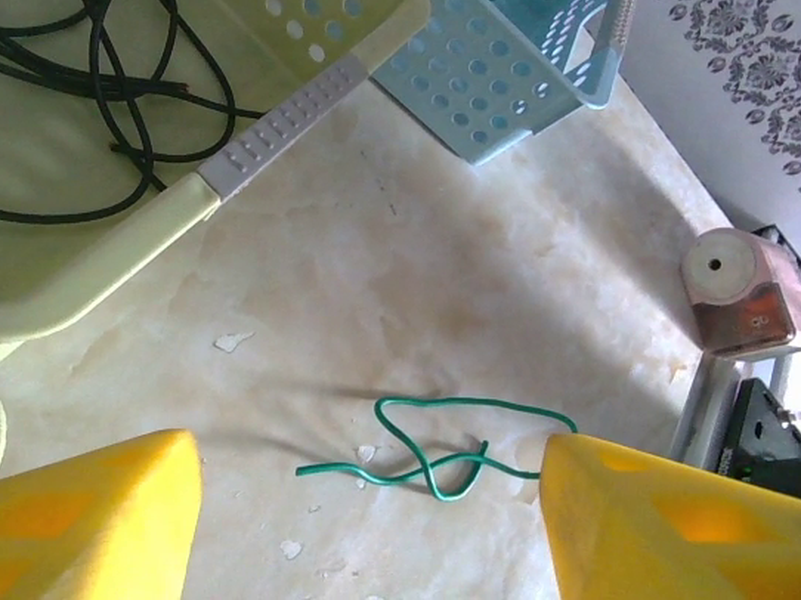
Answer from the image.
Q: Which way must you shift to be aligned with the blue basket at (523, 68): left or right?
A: right
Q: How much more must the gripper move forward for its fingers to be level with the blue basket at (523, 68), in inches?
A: ~9 in
